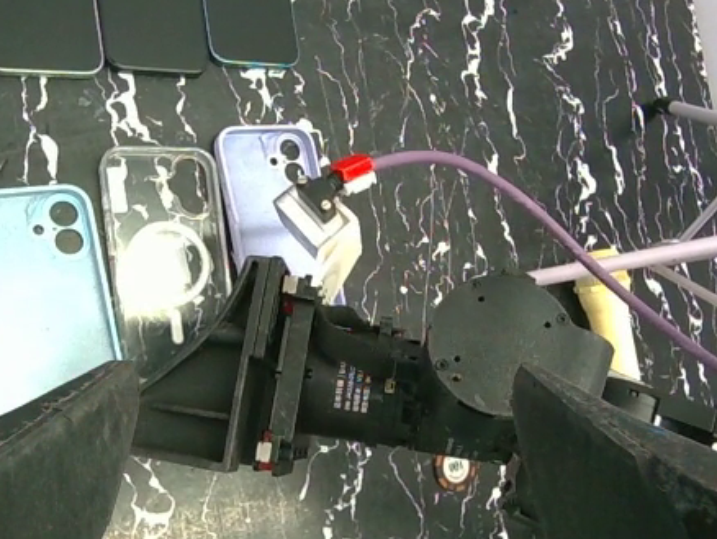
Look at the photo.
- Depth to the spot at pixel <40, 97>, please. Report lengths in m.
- roughly 0.393 metres
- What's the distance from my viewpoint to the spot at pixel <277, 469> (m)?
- roughly 0.297 metres
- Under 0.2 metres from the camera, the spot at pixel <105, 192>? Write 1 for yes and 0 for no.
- 0
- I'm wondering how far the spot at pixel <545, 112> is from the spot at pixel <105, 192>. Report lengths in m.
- roughly 0.432 metres
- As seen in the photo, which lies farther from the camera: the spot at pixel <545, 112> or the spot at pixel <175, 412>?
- the spot at pixel <545, 112>
